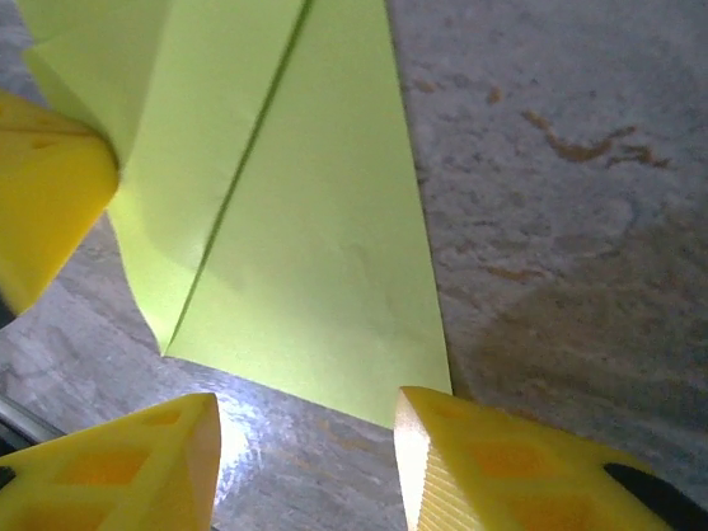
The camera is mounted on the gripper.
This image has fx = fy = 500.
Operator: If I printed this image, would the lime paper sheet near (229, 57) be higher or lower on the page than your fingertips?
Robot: Higher
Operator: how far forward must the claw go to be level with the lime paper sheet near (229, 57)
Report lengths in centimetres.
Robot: 2.3 cm
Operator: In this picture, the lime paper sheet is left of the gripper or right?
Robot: Left
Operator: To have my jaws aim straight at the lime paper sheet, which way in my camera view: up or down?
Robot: Up
